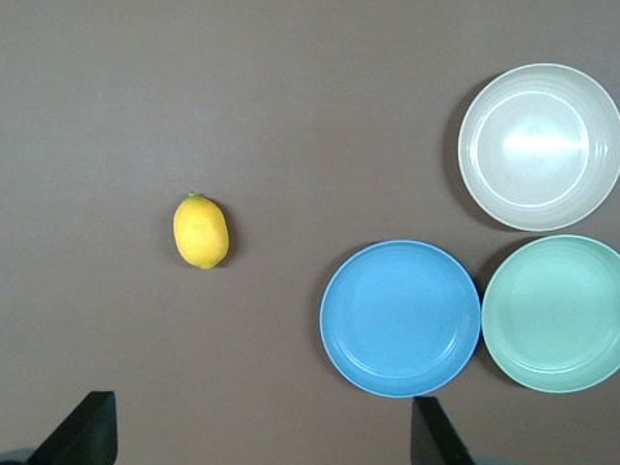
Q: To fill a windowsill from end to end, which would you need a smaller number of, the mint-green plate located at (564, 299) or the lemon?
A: The mint-green plate
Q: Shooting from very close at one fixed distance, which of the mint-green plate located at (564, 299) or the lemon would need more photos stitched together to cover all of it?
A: The mint-green plate
